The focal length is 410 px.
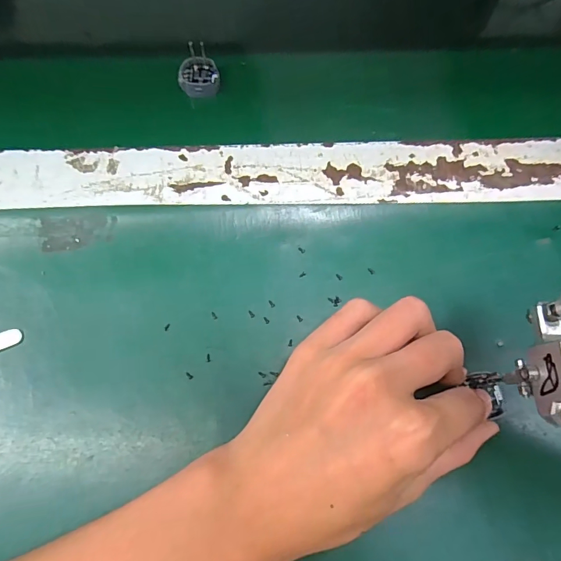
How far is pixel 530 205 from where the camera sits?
10.48 inches

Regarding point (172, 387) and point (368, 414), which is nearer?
point (368, 414)

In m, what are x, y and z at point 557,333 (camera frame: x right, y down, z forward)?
(0.118, 0.022, 0.175)

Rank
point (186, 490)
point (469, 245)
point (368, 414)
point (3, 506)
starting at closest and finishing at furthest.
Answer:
point (368, 414) → point (186, 490) → point (3, 506) → point (469, 245)

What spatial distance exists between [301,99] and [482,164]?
138 millimetres

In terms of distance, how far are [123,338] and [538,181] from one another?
0.282 meters

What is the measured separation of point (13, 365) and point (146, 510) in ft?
0.389

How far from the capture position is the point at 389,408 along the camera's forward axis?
15.2 cm

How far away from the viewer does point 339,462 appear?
15.6cm

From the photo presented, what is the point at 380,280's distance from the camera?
0.250 metres

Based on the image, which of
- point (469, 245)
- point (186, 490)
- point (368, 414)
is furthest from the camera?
point (469, 245)

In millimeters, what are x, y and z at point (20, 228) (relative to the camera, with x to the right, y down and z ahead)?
(-156, -31, 247)

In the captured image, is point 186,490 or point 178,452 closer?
point 186,490

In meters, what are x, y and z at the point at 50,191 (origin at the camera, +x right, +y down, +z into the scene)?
(-0.149, -0.058, 0.266)

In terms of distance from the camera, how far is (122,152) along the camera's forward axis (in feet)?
0.909

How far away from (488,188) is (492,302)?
0.256 ft

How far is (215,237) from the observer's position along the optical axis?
0.827 feet

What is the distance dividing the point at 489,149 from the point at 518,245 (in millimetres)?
70

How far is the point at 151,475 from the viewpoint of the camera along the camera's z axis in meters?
0.214

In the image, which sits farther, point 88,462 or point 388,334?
point 88,462

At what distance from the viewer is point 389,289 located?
0.249 meters

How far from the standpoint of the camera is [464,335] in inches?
9.55

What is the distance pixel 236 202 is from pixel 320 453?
0.162 metres
